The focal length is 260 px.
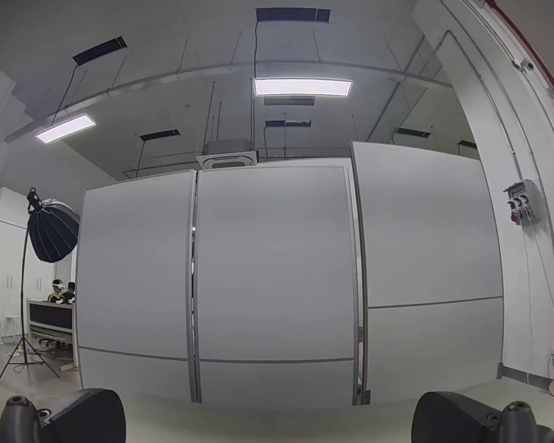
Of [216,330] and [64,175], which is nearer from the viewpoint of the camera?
[216,330]

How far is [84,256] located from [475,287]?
9.340ft

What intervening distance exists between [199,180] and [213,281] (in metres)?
0.68

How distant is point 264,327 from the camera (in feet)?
4.56

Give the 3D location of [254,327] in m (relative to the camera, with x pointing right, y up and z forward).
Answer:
(-0.132, -0.613, 1.391)

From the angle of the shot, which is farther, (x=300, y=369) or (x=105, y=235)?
(x=105, y=235)

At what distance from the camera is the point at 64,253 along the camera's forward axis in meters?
2.49

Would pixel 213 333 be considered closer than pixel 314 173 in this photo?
Yes

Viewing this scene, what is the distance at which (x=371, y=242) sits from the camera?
151.1 cm

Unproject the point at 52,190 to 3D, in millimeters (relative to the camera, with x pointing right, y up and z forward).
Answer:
(-6595, 1287, 5724)

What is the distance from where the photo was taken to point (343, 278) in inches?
57.45

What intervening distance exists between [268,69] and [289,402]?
14.354 ft

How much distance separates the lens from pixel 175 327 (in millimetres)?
1390

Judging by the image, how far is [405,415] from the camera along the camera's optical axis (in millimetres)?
746

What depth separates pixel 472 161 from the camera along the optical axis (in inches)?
67.09

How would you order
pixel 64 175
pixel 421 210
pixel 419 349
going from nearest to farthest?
pixel 419 349 < pixel 421 210 < pixel 64 175

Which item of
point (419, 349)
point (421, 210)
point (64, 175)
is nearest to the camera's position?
point (419, 349)

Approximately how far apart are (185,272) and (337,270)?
36.48 inches

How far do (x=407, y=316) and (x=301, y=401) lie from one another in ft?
2.75

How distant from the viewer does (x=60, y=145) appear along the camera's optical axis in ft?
19.66

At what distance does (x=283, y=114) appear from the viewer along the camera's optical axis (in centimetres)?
666.2

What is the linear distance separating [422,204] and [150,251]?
1.84 m

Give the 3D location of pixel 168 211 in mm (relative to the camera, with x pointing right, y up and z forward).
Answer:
(-717, 84, 1608)
